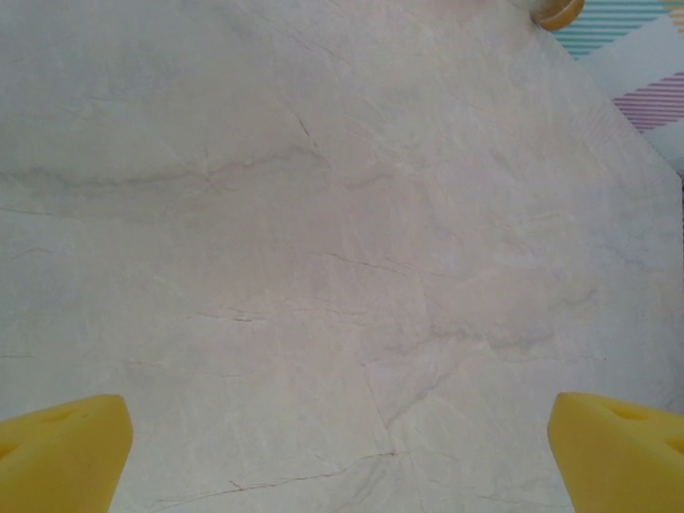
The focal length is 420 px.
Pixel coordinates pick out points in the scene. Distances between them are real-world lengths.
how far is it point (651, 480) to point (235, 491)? 18.0 cm
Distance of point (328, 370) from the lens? 23.4 cm
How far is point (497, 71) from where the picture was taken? 36.7 cm
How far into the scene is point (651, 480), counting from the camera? 6.6 cm
